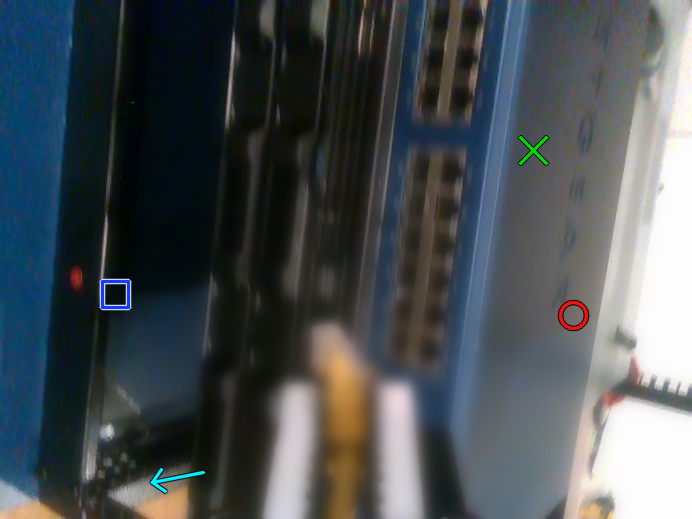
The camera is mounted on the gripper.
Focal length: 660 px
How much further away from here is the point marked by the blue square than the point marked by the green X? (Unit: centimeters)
around 11 cm
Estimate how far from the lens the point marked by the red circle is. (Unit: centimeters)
around 39 cm
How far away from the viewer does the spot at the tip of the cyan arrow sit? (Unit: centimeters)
around 45 cm
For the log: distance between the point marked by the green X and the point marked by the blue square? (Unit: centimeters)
around 26 cm
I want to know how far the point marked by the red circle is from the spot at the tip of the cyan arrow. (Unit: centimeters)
around 30 cm
